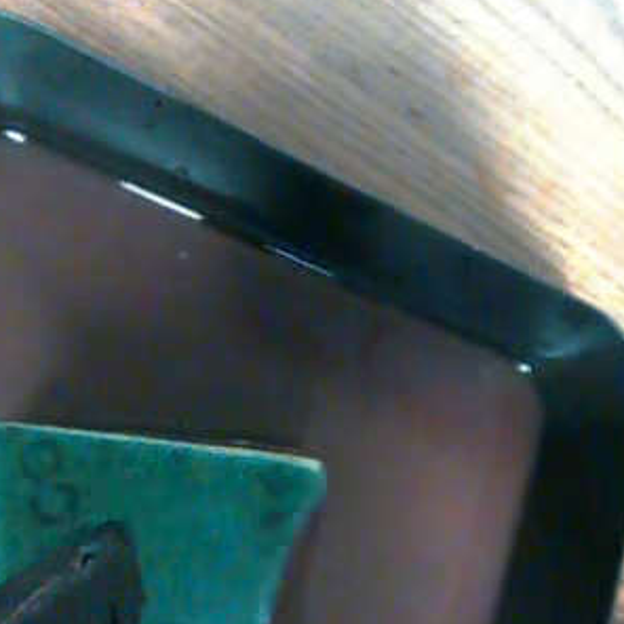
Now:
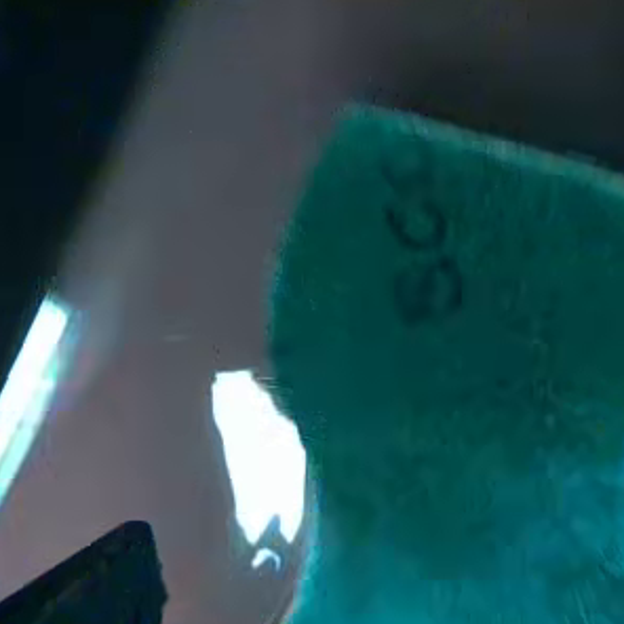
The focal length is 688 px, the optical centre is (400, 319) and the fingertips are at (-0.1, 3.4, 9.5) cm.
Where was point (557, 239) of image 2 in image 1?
[164, 495]
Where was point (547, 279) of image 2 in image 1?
[161, 527]
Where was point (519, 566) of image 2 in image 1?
out of view
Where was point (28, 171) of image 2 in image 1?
out of view
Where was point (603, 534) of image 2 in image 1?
out of view
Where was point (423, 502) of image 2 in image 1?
out of view
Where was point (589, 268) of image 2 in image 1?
[193, 513]
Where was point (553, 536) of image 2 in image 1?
out of view
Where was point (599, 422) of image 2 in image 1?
out of view
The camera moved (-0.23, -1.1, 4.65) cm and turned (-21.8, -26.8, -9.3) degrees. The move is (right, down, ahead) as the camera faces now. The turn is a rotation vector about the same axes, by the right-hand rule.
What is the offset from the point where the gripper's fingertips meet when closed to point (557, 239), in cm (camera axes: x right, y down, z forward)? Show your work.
In image 1: (164, 495)
Lens distortion: small
Without the rotation = (164, 495) rotated by (21.8, 26.8, 9.3) degrees = (496, 211)
Disparity in x = 496 − 557 = -61 px
Pixels from centre = 496 − 400 = 96 px
Depth = (focal length × move right − pixels from centre × move ahead) ÷ disparity = (688 × (-0.23) − 96 × 4.65) ÷ (-61) = (-158.24 − 446.4) ÷ (-61) = -604.64 ÷ (-61) = 9.9 cm
Right of the camera = (x − centre x) × depth ÷ focal length = (557 − 400) × 9.9 ÷ 688 = 2.3 cm
Down from the camera = (y − centre y) × depth ÷ focal length = (239 − 319) × 9.9 ÷ 688 = -1.2 cm
Offset = (right, down, depth) − fingertips = (2.3, -1.2, 9.9) − (-0.1, 3.4, 9.5) = (2.4, -4.6, 0.4) cm
Between the fingers? no
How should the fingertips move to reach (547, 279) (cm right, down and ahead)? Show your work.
In image 1: (161, 527)
Lens distortion: small
Without the rotation = (161, 527) rotated by (21.8, 26.8, 9.3) degrees = (490, 240)
Disparity in x = 490 − 547 = -57 px
Pixels from centre = 490 − 400 = 90 px
Depth = (focal length × move right − pixels from centre × move ahead) ÷ disparity = (688 × (-0.23) − 90 × 4.65) ÷ (-57) = (-158.24 − 418.5) ÷ (-57) = -576.74 ÷ (-57) = 10.1 cm
Right of the camera = (x − centre x) × depth ÷ focal length = (547 − 400) × 10.1 ÷ 688 = 2.2 cm
Down from the camera = (y − centre y) × depth ÷ focal length = (279 − 319) × 10.1 ÷ 688 = -0.6 cm
Offset = (right, down, depth) − fingertips = (2.2, -0.6, 10.1) − (-0.1, 3.4, 9.5) = (2.3, -4.0, 0.6) cm
Between the fingers? no
